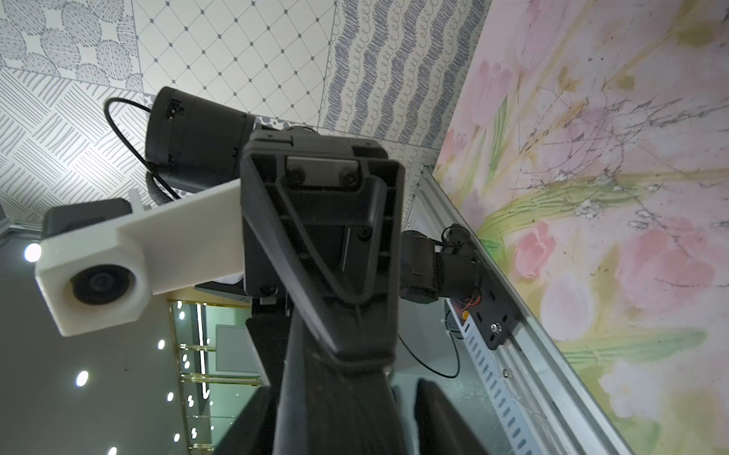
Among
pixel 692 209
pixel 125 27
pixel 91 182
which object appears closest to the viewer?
pixel 692 209

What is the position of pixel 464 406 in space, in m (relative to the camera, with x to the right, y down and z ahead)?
(0.149, 0.252, 0.472)

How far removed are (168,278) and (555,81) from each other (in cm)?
44.3

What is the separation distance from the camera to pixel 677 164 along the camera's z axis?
256 millimetres

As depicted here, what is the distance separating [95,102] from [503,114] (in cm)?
72.6

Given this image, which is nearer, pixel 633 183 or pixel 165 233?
pixel 165 233

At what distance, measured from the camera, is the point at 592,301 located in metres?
0.309

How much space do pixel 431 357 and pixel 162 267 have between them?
1.789 feet

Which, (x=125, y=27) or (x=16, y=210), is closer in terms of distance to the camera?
(x=125, y=27)

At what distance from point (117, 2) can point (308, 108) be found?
347mm

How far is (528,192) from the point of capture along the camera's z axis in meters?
0.403

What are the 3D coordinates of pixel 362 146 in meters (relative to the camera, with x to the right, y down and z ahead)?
(-0.002, -0.033, 0.134)

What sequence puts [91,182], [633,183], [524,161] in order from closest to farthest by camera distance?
[633,183] → [524,161] → [91,182]

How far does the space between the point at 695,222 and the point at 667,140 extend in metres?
0.066

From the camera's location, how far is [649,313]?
0.864 ft

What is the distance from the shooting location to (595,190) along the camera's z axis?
1.044 feet

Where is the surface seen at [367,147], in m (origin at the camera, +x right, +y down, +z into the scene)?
(0.001, -0.033, 0.134)

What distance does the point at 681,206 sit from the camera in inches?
9.87

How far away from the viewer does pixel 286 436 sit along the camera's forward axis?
0.061 m

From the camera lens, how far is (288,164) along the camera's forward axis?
0.107 meters

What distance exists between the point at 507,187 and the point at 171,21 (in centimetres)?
60.4

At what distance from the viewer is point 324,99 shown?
0.608 metres

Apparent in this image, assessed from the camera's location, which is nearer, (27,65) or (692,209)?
(692,209)
